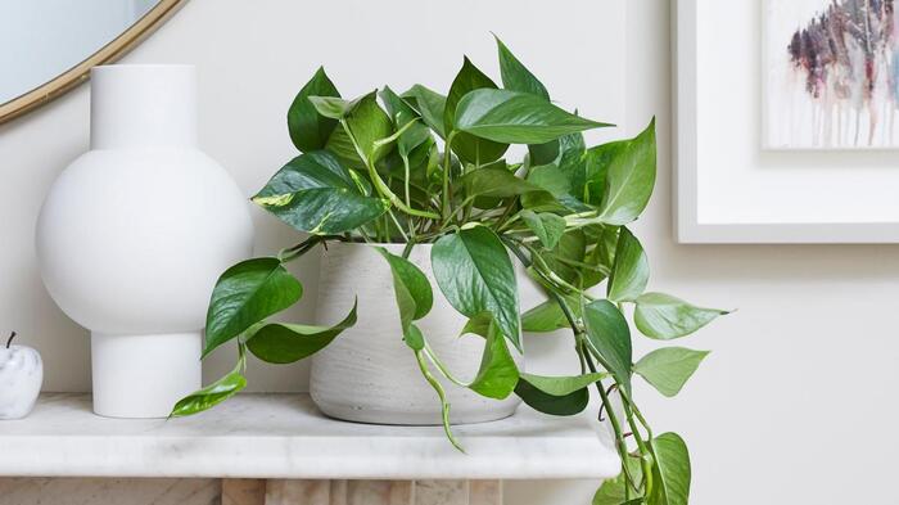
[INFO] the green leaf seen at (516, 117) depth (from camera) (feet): 4
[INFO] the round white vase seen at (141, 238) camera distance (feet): 4
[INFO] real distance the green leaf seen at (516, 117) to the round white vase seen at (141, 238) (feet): 1
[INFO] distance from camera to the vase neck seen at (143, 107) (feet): 5
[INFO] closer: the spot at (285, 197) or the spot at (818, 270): spot at (285, 197)
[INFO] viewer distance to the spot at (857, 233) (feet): 5
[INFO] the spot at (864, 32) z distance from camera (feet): 5
